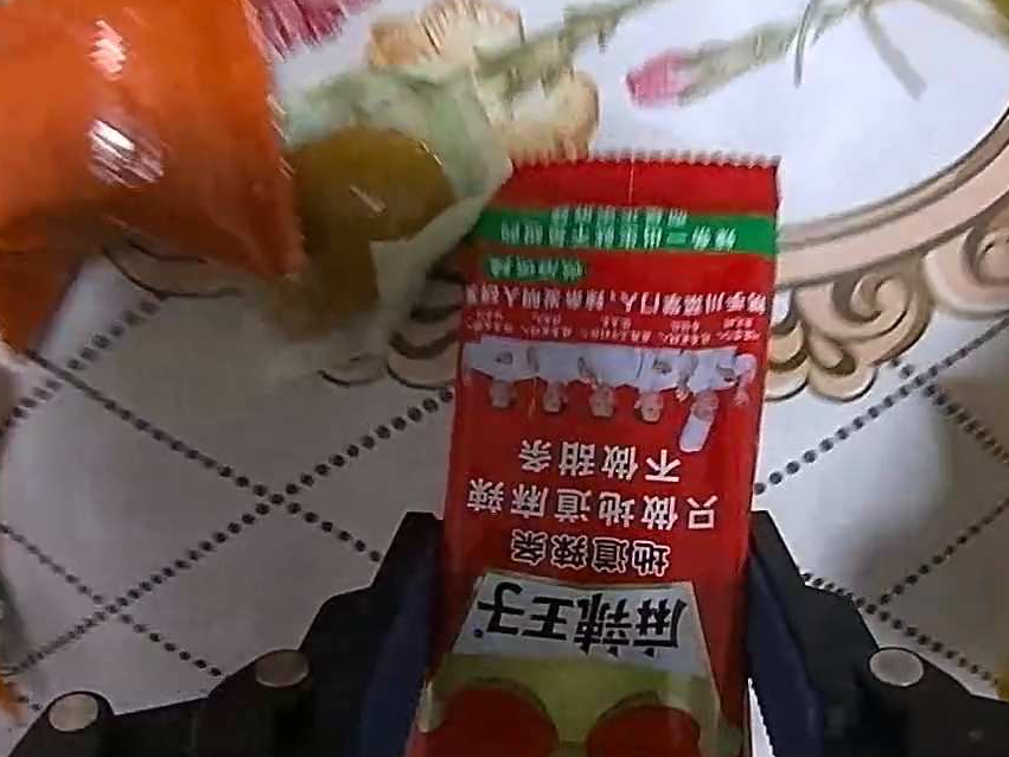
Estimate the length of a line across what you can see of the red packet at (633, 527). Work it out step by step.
True size ≈ 4.7 cm
Opposite edges: (444, 521), (747, 532)
Size in pixels = √((747 − 444)² + (532 − 521)²) = 303 px
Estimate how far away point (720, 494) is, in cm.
10.8
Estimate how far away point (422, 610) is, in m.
0.101
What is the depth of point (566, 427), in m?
0.113
